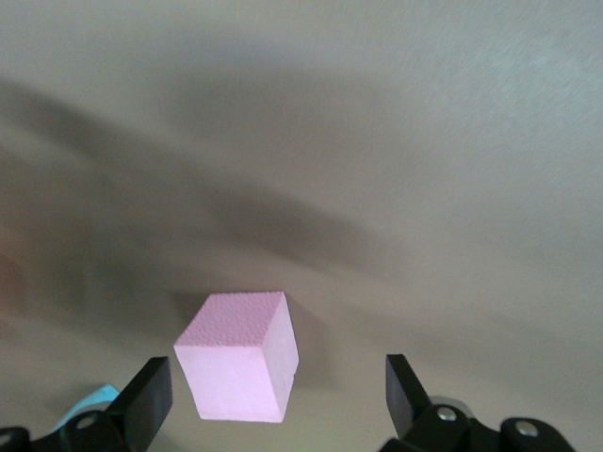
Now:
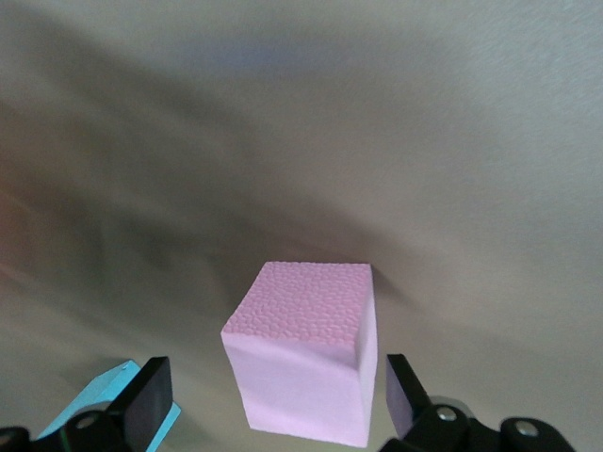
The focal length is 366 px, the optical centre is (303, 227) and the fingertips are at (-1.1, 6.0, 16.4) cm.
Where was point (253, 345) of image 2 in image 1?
[196, 353]
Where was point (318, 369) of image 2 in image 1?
[242, 367]
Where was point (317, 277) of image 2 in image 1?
[244, 303]
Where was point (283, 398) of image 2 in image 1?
[221, 391]
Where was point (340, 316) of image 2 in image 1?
[255, 329]
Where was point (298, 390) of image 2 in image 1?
[230, 383]
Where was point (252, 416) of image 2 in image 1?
[202, 408]
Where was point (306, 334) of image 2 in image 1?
[231, 342]
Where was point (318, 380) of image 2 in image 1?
[243, 375]
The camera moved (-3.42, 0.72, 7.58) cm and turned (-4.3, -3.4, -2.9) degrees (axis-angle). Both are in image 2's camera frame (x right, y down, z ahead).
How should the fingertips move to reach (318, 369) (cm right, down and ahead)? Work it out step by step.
Same point in image 1: (242, 367)
Lens distortion: small
With the camera's turn undone = (242, 367) rotated by (4.3, 3.4, 2.9) degrees = (259, 333)
Shift in x = 259 - 318 = -59 px
Pixels from centre = 259 - 303 = -44 px
Depth = (focal length * move right - pixels from centre * move ahead) / shift = (366 * (-3.42) - (-44) * 7.58) / (-59) = (-1251.72 - (-333.52)) / (-59) = -918.2 / (-59) = 15.6 cm
Right of the camera = (x - centre x) * depth / focal length = (318 - 303) * 15.6 / 366 = 0.6 cm
Down from the camera = (y - centre y) * depth / focal length = (369 - 227) * 15.6 / 366 = 6.1 cm
From the fingertips = (right, down, depth) - fingertips = (0.6, 6.1, 15.6) - (-1.1, 6.0, 16.4) = (1.7, 0.1, -0.8) cm
Is that point where the fingertips would close? yes
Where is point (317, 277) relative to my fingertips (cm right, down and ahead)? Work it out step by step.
Same point in image 1: (244, 303)
Lens distortion: small
With the camera's turn undone = (244, 303) rotated by (4.3, 3.4, 2.9) degrees = (264, 272)
Shift in x = 264 - 317 = -53 px
Pixels from centre = 264 - 303 = -39 px
Depth = (focal length * move right - pixels from centre * move ahead) / shift = (366 * (-3.42) - (-39) * 7.58) / (-53) = (-1251.72 - (-295.62)) / (-53) = -956.1 / (-53) = 18.0 cm
Right of the camera = (x - centre x) * depth / focal length = (317 - 303) * 18.0 / 366 = 0.7 cm
Down from the camera = (y - centre y) * depth / focal length = (277 - 227) * 18.0 / 366 = 2.5 cm
From the fingertips = (right, down, depth) - fingertips = (0.7, 2.5, 18.0) - (-1.1, 6.0, 16.4) = (1.8, -3.5, 1.6) cm
Is that point where the fingertips would close? no
